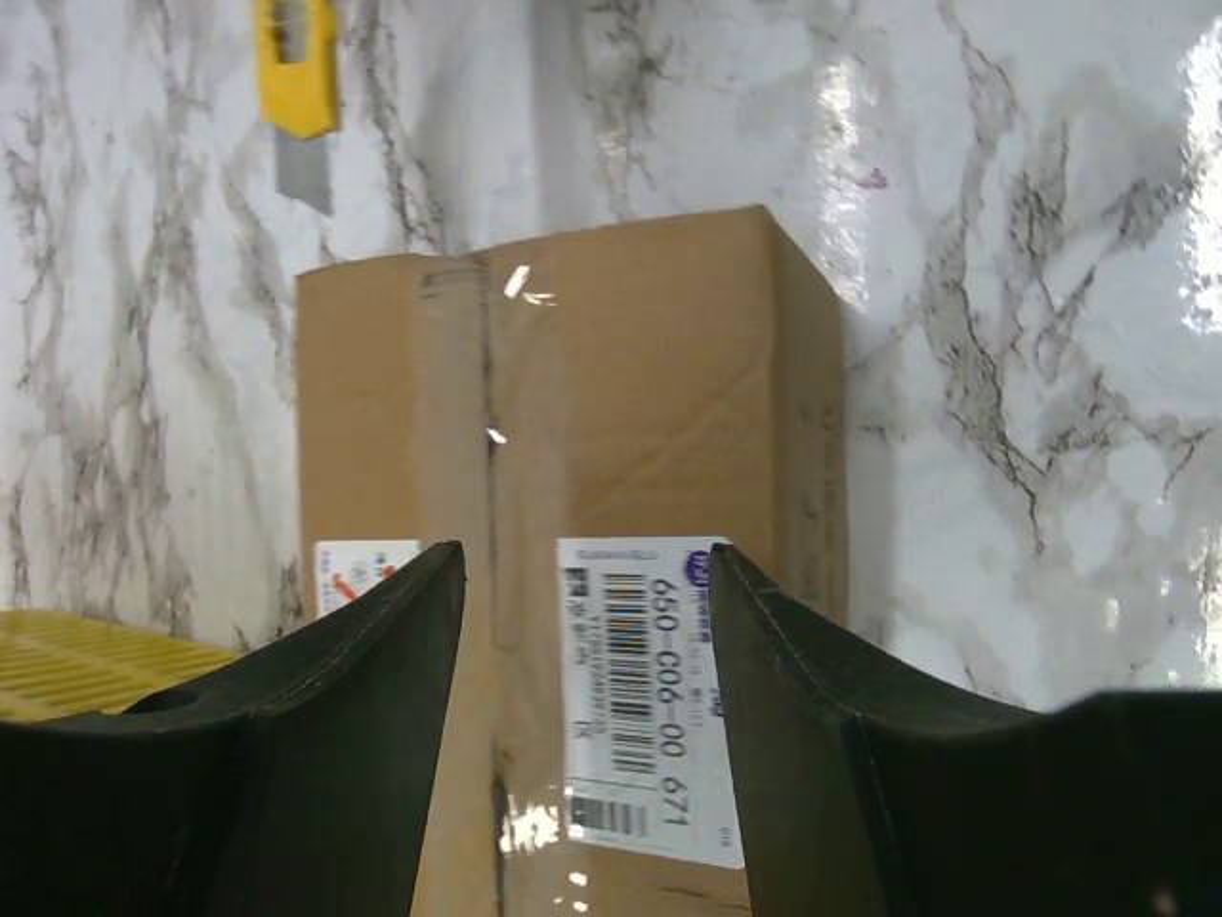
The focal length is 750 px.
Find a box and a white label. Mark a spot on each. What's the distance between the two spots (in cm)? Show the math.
Box: at (634, 381), depth ≈ 17.5 cm
White label: at (646, 763), depth ≈ 17.6 cm
Difference in the image plane ≈ 9.0 cm
Depth difference = 17.6 - 17.5 = 0.1 cm
Straight-line distance = sqrt(difference in the image plane^2 + depth difference^2) = sqrt(9.0^2 + 0.1^2) = 9.0 cm
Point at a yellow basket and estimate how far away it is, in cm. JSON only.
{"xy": [65, 663], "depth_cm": 32.8}
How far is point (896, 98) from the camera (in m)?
0.24
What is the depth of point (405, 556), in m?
0.21
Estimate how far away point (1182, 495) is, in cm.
20.7
